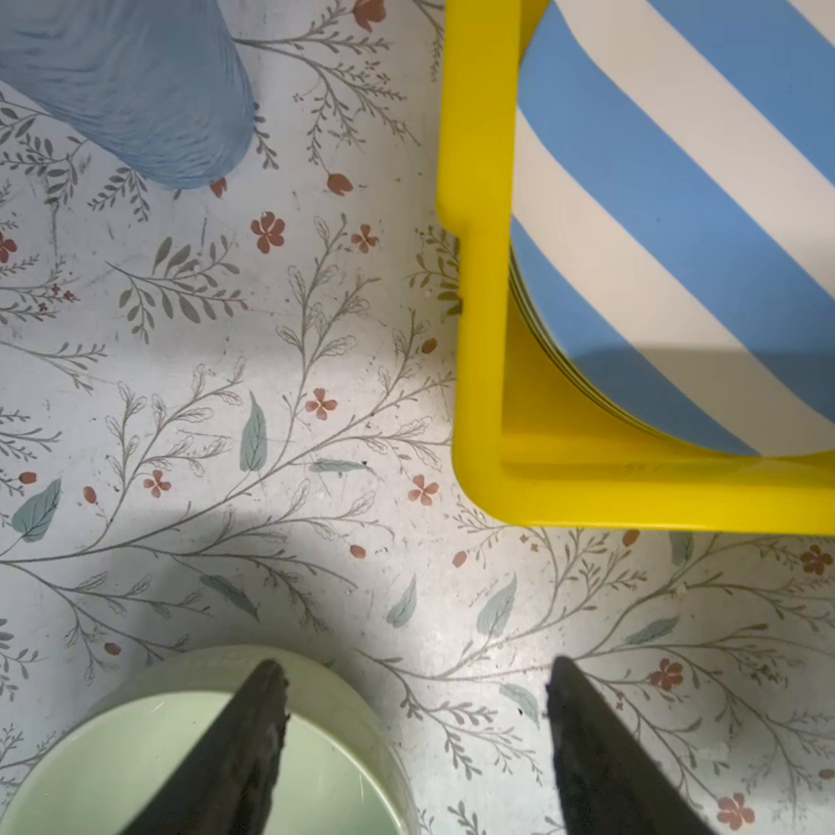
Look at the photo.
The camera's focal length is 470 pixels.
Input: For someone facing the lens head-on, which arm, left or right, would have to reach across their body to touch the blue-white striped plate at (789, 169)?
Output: right
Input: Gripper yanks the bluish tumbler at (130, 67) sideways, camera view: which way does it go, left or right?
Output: right
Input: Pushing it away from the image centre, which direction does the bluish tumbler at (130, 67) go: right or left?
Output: left
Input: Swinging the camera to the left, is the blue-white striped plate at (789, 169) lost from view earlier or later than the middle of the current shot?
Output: earlier
